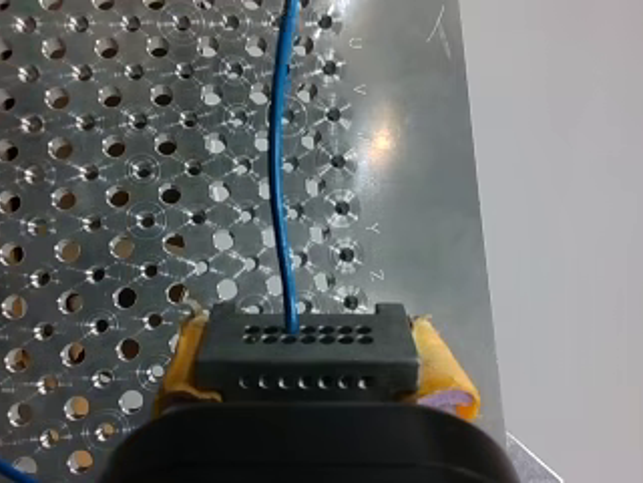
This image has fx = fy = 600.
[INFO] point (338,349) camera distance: 115mm
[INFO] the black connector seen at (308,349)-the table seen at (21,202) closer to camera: the black connector
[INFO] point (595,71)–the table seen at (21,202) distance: 259mm
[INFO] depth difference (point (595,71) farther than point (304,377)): 181mm
